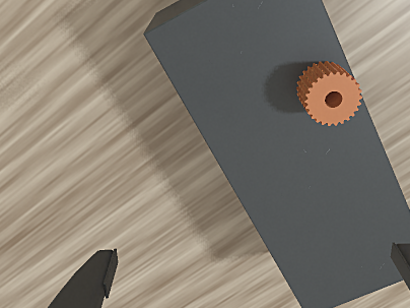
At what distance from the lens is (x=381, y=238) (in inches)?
11.14

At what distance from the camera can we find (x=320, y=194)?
269 mm

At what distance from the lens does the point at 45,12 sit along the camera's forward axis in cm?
29.2

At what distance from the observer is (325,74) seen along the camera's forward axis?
214 mm

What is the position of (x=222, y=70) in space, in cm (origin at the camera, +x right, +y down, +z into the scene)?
(1.0, -4.4, 23.5)

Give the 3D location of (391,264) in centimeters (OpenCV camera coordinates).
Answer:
(11.9, 7.0, 29.2)

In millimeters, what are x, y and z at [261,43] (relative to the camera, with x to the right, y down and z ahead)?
(29, -57, 229)

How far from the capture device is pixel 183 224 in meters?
0.367

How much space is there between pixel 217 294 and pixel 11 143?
0.212m

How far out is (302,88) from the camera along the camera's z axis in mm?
226

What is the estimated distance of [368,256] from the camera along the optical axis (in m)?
0.289

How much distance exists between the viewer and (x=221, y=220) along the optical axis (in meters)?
0.366

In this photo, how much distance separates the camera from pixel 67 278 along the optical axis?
1.281 ft
